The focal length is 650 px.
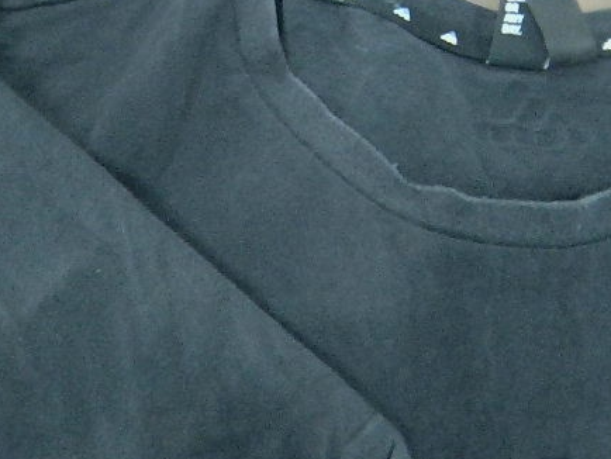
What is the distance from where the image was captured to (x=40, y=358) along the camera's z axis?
7.62 inches

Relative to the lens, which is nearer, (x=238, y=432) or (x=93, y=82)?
(x=238, y=432)

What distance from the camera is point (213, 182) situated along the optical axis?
0.733 ft

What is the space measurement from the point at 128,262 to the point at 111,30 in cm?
8.7

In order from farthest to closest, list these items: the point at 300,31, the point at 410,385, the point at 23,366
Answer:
the point at 300,31
the point at 410,385
the point at 23,366

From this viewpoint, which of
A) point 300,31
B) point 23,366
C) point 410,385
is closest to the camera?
point 23,366

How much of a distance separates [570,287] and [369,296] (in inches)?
2.90

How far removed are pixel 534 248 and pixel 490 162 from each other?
0.04 m

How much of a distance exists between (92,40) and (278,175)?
82 millimetres

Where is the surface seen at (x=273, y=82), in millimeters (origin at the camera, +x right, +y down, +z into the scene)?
(-11, -52, 234)

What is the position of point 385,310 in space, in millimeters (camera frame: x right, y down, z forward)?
(27, 27, 221)

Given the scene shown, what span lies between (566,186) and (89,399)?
0.606ft

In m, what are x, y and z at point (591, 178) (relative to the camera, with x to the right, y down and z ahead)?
(0.109, -0.020, 0.252)

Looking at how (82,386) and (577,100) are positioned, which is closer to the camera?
(82,386)

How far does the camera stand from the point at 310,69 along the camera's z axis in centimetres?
24.3

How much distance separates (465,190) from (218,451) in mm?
125

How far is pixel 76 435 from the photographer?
191 mm

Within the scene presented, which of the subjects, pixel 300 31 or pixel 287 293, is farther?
pixel 300 31

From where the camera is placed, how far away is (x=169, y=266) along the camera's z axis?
0.686ft

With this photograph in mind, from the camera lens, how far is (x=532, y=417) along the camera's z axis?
8.64 inches

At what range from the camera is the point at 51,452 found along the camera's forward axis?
0.619 feet

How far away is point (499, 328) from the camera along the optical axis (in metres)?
0.23

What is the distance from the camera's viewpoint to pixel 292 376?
0.677 feet
